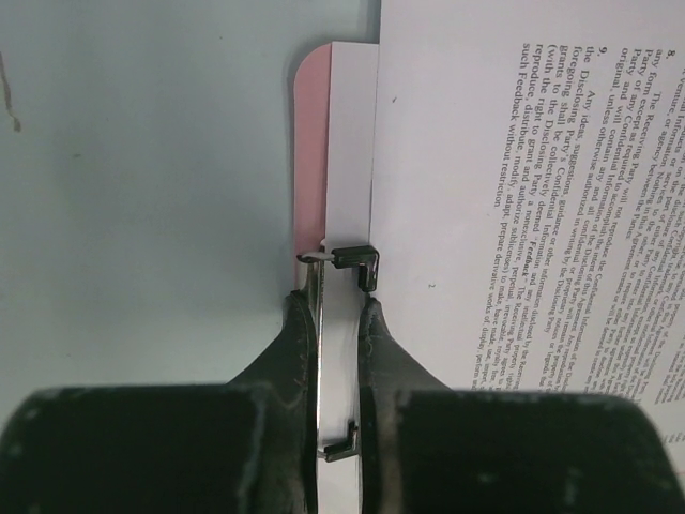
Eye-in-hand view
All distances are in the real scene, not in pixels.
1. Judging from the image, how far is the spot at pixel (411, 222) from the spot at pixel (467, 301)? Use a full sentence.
Between the spot at pixel (411, 222) and the spot at pixel (467, 301), the distance is 4 centimeters.
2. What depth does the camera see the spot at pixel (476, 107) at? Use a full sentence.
Along the camera's viewing axis, the spot at pixel (476, 107) is 13 centimeters out.
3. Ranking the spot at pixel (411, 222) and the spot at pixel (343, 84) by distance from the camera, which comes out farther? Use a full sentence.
Ranking the spot at pixel (411, 222) and the spot at pixel (343, 84) by depth, the farther comes out as the spot at pixel (411, 222).
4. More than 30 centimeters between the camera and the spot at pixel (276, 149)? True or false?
false
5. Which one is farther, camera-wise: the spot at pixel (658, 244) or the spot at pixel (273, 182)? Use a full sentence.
Comparing how far the spot at pixel (658, 244) and the spot at pixel (273, 182) are from the camera, the farther is the spot at pixel (658, 244).
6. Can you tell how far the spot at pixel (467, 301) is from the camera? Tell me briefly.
The spot at pixel (467, 301) sits 16 centimeters from the camera.
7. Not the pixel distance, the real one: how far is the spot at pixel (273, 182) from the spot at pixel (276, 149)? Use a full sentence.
Taking depth into account, the spot at pixel (273, 182) and the spot at pixel (276, 149) are 1 centimeter apart.
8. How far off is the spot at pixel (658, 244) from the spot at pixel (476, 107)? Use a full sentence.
The distance from the spot at pixel (476, 107) to the spot at pixel (658, 244) is 10 centimeters.
